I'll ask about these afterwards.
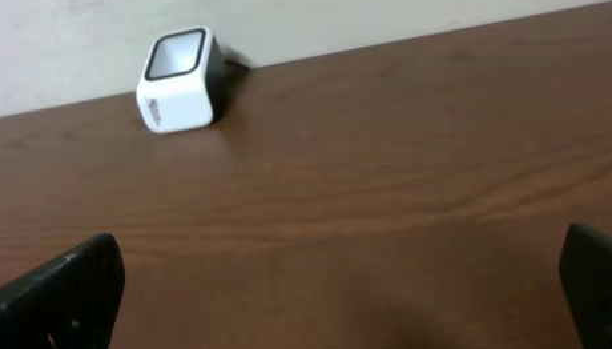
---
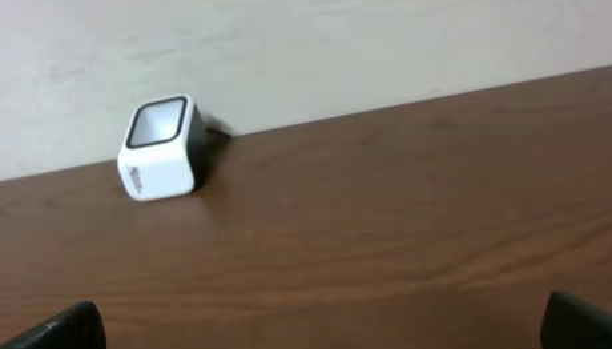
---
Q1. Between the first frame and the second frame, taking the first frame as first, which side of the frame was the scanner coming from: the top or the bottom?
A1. the top

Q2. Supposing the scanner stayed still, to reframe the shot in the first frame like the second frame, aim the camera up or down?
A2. up

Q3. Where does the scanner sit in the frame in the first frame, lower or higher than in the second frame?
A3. higher

